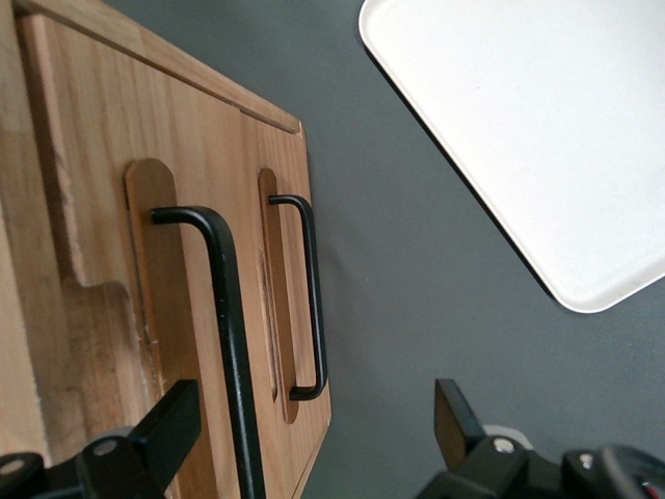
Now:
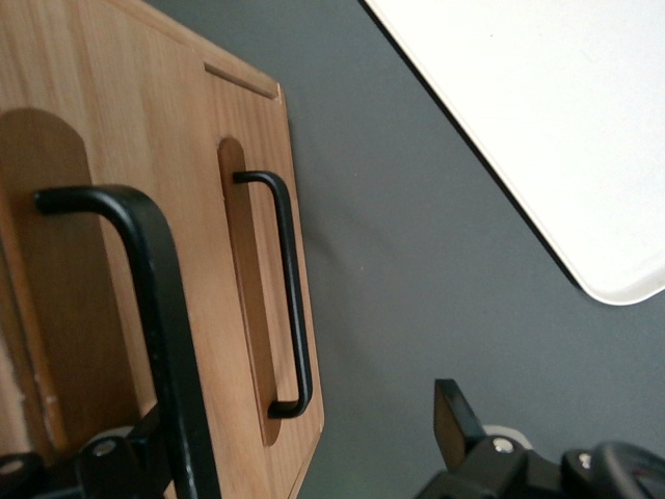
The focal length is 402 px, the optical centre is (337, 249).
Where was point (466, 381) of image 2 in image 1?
[460, 381]
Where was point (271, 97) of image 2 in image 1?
[294, 133]
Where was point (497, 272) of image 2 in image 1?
[483, 284]
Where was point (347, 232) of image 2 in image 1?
[355, 247]
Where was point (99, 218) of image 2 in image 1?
[192, 227]
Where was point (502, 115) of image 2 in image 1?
[487, 152]
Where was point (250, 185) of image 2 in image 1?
[280, 206]
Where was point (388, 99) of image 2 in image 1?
[391, 136]
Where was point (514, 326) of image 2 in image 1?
[499, 332]
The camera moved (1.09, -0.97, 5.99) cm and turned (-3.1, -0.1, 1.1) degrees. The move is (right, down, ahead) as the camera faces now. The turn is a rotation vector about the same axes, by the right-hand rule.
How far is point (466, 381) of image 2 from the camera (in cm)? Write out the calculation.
Match in image 1: (460, 381)
Lens distortion: small
With the camera's turn undone = (460, 381) rotated by (3.1, 0.1, -1.1) degrees = (461, 355)
Parallax in y = 355 − 381 = -26 px
Pixels from centre = 355 − 249 = 106 px
Depth = (focal length × move down − pixels from centre × move ahead) ÷ parallax = (402 × (-0.97) − 106 × 5.99) ÷ (-26) = (-389.94 − 634.94) ÷ (-26) = -1024.88 ÷ (-26) = 39.4 cm
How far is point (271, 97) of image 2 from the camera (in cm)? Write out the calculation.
Match in image 1: (294, 133)
Lens distortion: small
With the camera's turn undone = (294, 133) rotated by (3.1, 0.1, -1.1) degrees = (292, 110)
Parallax in x = 292 − 271 = 21 px
Pixels from centre = 292 − 337 = -45 px
Depth = (focal length × move right − pixels from centre × move ahead) ÷ parallax = (402 × 1.09 − (-45) × 5.99) ÷ 21 = (438.18 − (-269.55)) ÷ 21 = 707.73 ÷ 21 = 33.7 cm
